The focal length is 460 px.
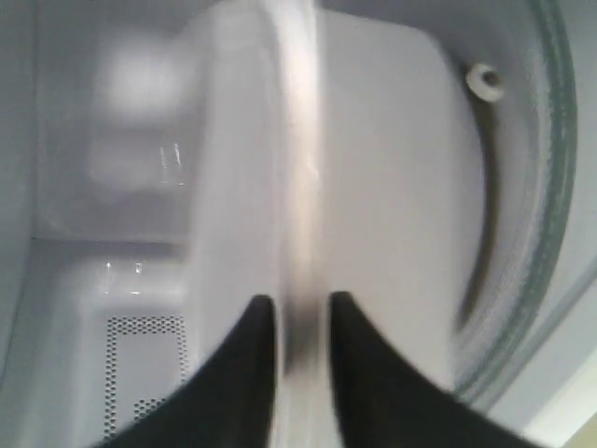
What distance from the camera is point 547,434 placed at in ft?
0.502

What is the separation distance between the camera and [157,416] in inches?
2.62

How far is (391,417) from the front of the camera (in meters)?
0.065

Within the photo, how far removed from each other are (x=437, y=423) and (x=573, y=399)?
11.4 centimetres

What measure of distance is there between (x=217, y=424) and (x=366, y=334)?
0.039 meters

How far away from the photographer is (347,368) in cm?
8.2

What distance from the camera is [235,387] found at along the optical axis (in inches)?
2.95

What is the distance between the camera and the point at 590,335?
0.466 feet

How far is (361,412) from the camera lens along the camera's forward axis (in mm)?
69

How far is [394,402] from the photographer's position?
0.229 feet

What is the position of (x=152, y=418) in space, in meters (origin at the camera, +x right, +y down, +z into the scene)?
(-0.021, 0.031, 0.066)

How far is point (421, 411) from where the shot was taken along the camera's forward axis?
67 mm

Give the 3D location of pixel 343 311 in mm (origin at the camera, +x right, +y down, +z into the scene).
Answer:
(11, 24, 104)

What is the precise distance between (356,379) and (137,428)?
0.035 metres

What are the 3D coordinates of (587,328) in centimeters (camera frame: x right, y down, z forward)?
(8.9, 3.8, 14.3)
